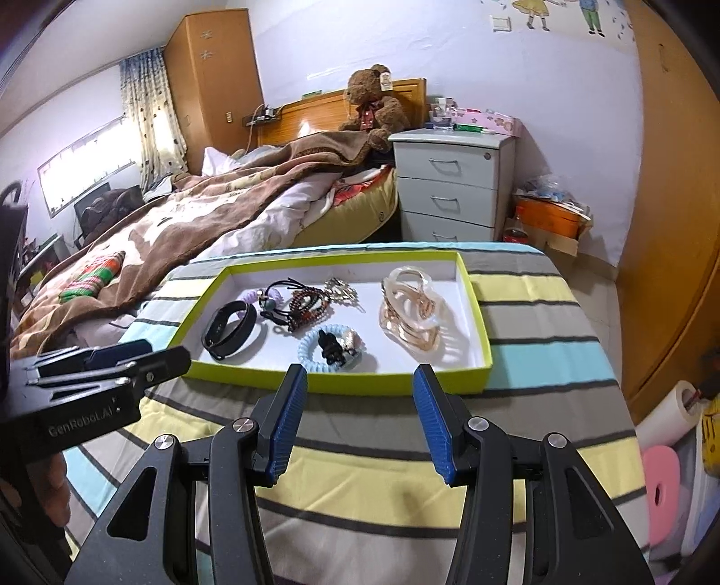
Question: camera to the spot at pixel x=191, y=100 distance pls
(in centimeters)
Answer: 145.7 cm

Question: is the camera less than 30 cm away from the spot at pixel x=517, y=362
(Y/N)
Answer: Y

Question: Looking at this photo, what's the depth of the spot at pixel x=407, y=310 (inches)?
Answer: 8.4 in

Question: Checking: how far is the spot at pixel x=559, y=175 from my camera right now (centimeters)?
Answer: 89.3 cm

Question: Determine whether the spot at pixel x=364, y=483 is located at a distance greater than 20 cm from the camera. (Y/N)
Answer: N

